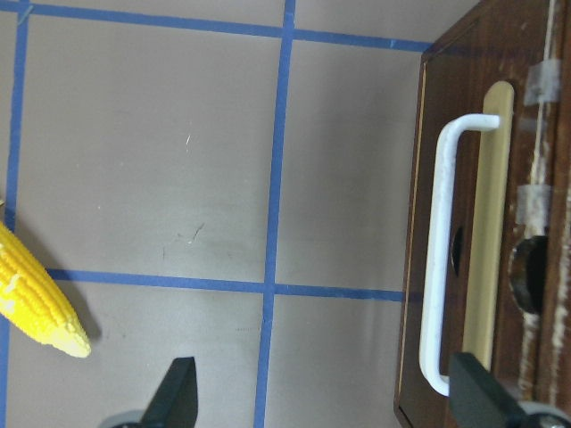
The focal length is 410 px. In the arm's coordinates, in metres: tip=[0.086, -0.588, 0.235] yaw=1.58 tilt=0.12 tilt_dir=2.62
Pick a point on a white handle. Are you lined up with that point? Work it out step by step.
White handle: pixel (470, 122)
Spot straight below the gripper: (287, 274)
Gap right in the picture ≈ 0.100 m
Gap up in the picture ≈ 0.108 m
Picture right, in the arm's axes = (cos(yaw), sin(yaw)) = (cos(1.58), sin(1.58)) = (-0.009, 1.000)
Picture up, in the arm's axes = (-sin(yaw), cos(yaw)) = (-1.000, -0.009)
Move = gap right × picture right + gap up × picture up = 0.100 × (-0.009, 1.000) + 0.108 × (-1.000, -0.009) = (-0.109, 0.099) m
Target = tip + move = (0.086, -0.588) + (-0.109, 0.099) = (-0.023, -0.489) m
Length of the move = √((-0.109)² + 0.099²) = 0.147 m
Lined up (within 0.02 m)? 0.147 ≥ 0.02, so no
